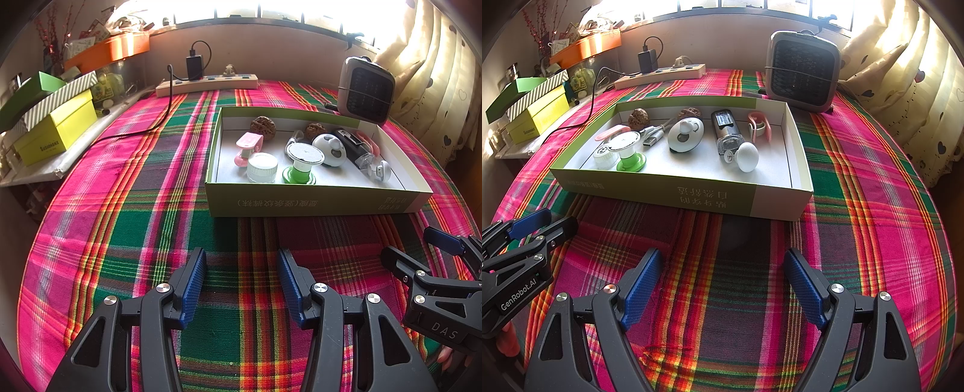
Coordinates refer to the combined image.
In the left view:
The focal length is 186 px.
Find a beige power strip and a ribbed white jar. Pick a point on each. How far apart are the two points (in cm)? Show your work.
Beige power strip: at (208, 84), depth ≈ 37.1 cm
Ribbed white jar: at (262, 167), depth ≈ 15.4 cm
Gap across the image ≈ 27.1 cm
Depth gap = 37.1 - 15.4 = 21.7 cm
Distance = √(gap across the image² + depth gap²) = √(27.1² + 21.7²) = 34.7 cm
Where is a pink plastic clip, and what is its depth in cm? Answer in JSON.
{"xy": [249, 145], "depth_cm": 16.6}
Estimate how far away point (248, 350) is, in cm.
8.6
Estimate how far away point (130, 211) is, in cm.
15.2
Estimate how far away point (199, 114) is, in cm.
27.5
